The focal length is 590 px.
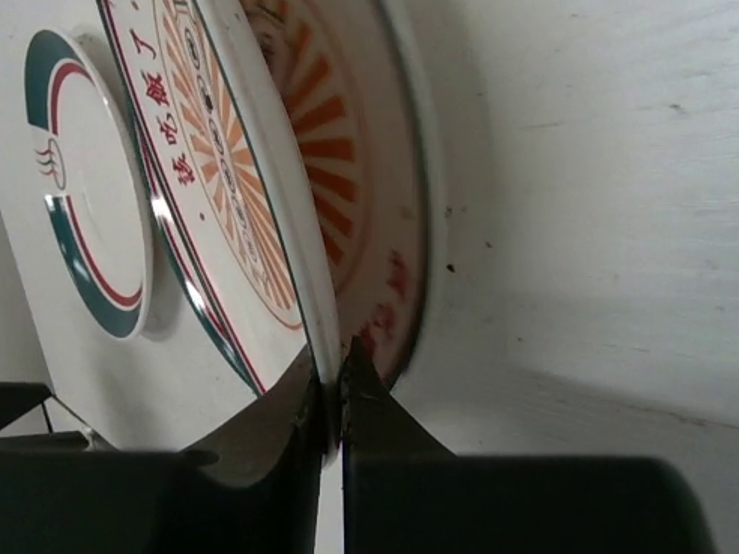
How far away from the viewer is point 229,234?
0.21 metres

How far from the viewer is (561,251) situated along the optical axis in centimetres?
13.0

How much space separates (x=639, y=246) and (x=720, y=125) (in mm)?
26

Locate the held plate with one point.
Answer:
(205,173)

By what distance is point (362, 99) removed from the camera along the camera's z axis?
0.16 m

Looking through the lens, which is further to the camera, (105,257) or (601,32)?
(105,257)

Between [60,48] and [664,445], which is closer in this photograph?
[664,445]

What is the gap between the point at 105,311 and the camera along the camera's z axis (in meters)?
0.38

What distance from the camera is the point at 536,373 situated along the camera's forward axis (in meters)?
0.14

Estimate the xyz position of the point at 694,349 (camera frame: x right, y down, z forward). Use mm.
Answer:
(63, 14, 114)

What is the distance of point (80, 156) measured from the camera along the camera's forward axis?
0.36 meters

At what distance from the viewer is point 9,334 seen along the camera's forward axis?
75.0 cm

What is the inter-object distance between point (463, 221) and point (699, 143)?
0.189 feet

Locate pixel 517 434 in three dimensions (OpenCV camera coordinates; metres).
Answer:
(0.039, 0.042, 0.154)

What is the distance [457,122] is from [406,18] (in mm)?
29

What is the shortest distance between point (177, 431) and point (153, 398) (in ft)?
0.12

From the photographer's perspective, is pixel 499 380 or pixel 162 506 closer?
pixel 162 506

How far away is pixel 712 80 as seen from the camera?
100mm
